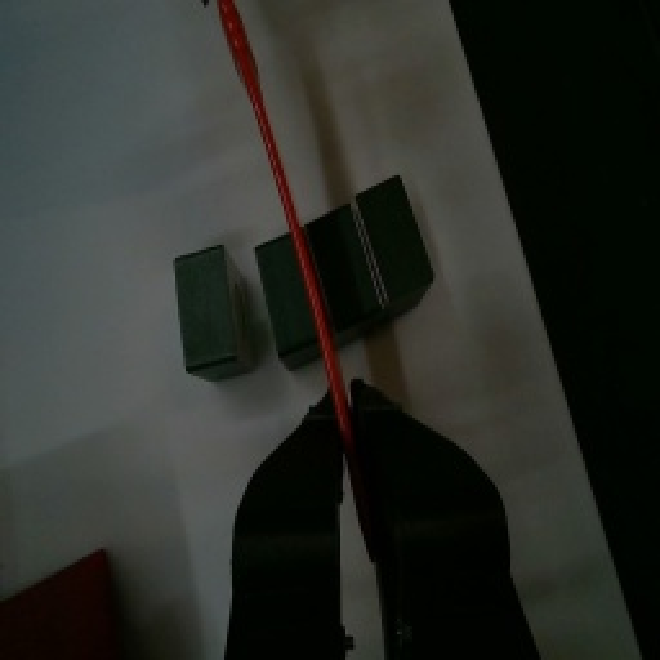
Input: What distance is the point at (640,199) from the camera at?
[a] 208mm
[b] 386mm
Output: a
Input: How far is the point at (292,540) from where the picture was taken?
[a] 34mm
[b] 71mm
[c] 23mm
[d] 49mm
Output: b
Input: Depth estimate for the point at (207,148), please.
[a] 49mm
[b] 464mm
[c] 104mm
[d] 220mm
Output: d
Input: What's the depth of the point at (32,542) in this frame?
[a] 106mm
[b] 193mm
[c] 646mm
[d] 353mm
Output: b
Input: Could you tell me how far apart the point at (143,171) and the point at (292,540) really are?
[a] 367mm
[b] 110mm
[c] 201mm
Output: c
Input: What is the distance between the camera and the point at (16,315)?
[a] 105mm
[b] 208mm
[c] 148mm
Output: b
Input: Any idea how far the point at (640,199) is from the point at (16,315)?
[a] 162mm
[b] 1402mm
[c] 333mm
[d] 683mm
Output: c
Input: From the camera, how far is the point at (284,413)?
[a] 200mm
[b] 286mm
Output: a
